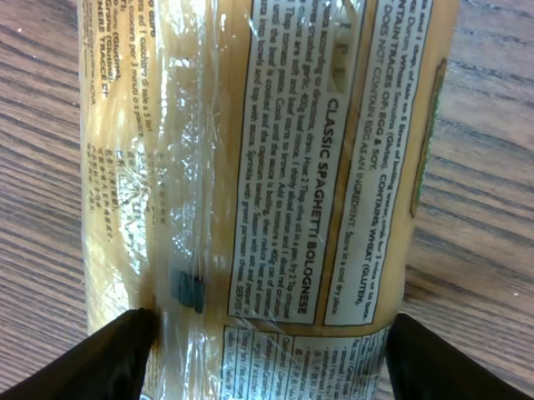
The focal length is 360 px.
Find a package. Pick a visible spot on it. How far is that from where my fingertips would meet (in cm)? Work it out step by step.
Where the fingertips would meet: pixel (269, 330), depth ≈ 9.5 cm
Package: pixel (259, 99), depth ≈ 6.6 cm
Ahead = object depth − fingertip depth = 6.6 − 9.5 = -2.9 cm
Right of the fingertips ≈ -0.2 cm
Down from the fingertips ≈ -5.3 cm
Total distance = √(ahead² + right² + down²) = √((-2.9)² + (-0.2)² + (-5.3)²) = 6.0 cm
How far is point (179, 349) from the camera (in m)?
0.086
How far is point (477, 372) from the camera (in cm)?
6.2
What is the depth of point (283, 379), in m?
0.082
